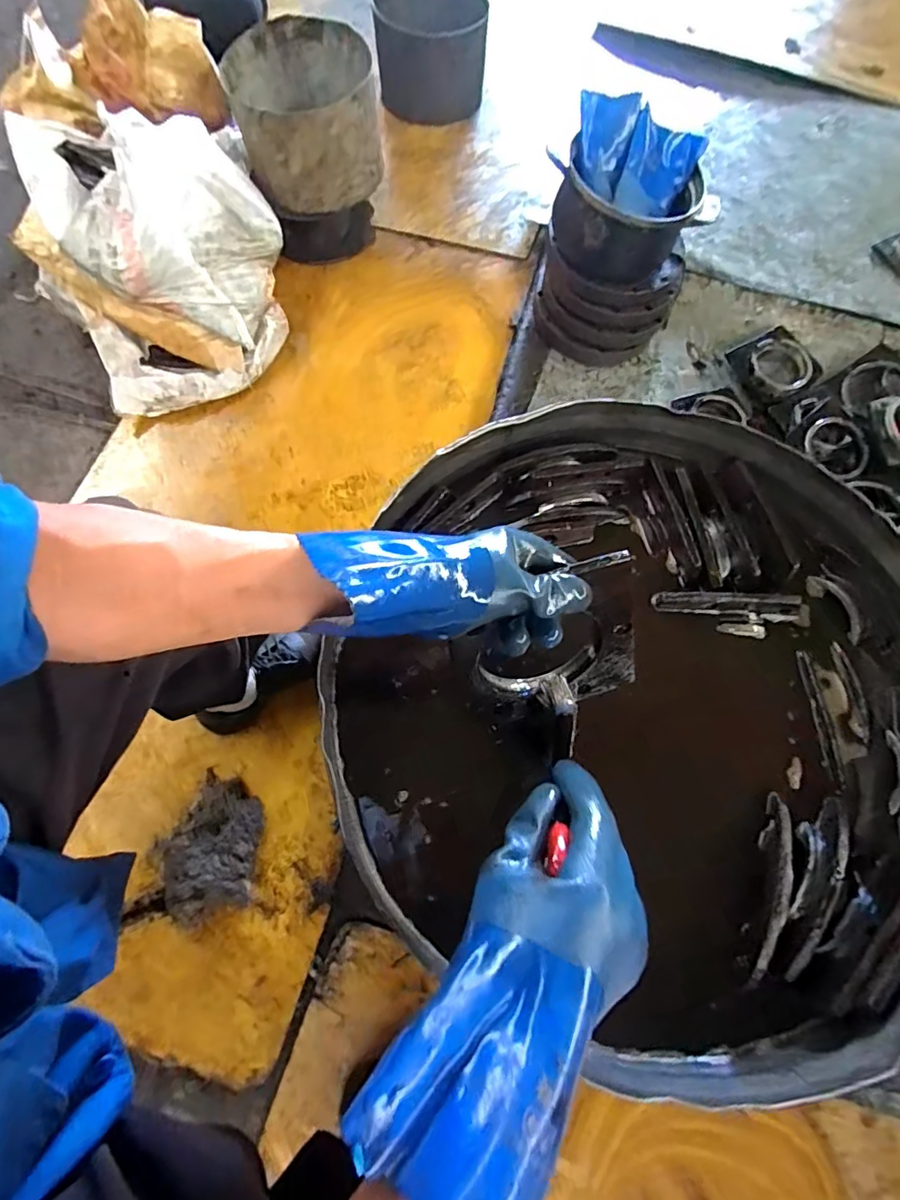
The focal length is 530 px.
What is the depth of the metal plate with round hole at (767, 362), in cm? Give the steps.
Endpoints: (735, 385), (808, 351)
Physical size ≈ 16.6 cm
Size in the image = √((808 - 735)² + (385 - 351)²) = 81 px
Depth = focal length × physical size / size in the image = 530 × 16.6 / 81 = 108.6 cm
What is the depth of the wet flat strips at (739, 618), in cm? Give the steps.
Endpoints: (651, 607), (809, 614)
Physical size ≈ 15.6 cm
Size in the image = √((809 - 651)² + (614 - 607)²) = 158 px
Depth = focal length × physical size / size in the image = 530 × 15.6 / 158 = 52.3 cm
